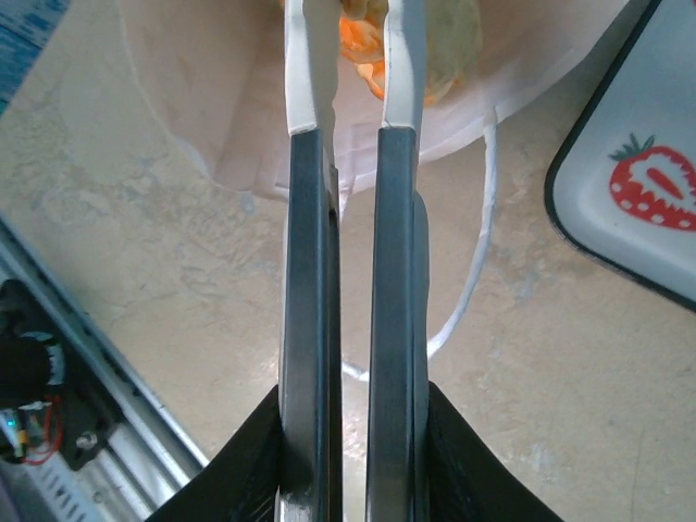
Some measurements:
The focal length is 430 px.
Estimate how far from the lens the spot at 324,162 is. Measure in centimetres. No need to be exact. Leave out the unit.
9

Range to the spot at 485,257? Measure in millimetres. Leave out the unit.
290

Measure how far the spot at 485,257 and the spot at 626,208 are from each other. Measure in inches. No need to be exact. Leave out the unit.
4

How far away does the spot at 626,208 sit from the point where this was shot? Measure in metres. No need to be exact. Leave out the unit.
0.26

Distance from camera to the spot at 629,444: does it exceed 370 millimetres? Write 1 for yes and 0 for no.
0

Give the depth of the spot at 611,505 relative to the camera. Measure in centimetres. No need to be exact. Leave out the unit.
25

